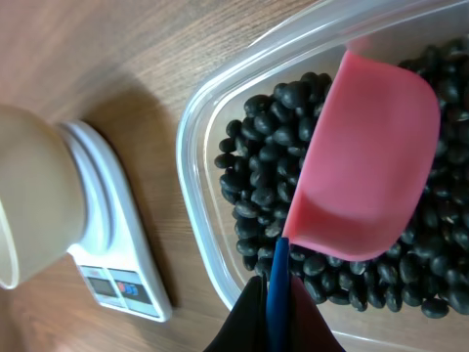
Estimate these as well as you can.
Prompt: Where should a robot be, right or left of the scale at (110, 253), to push it away from the side edge of the picture it's nearest?
Response: left

Prompt: The scale at (110, 253) lands on which side, right or left, if the image is flipped side-to-side?
Response: right

Prompt: After the wrist spins the camera 360 degrees about its viewing axis, where does the scoop at (371, 151) appear, left or right?
Response: right

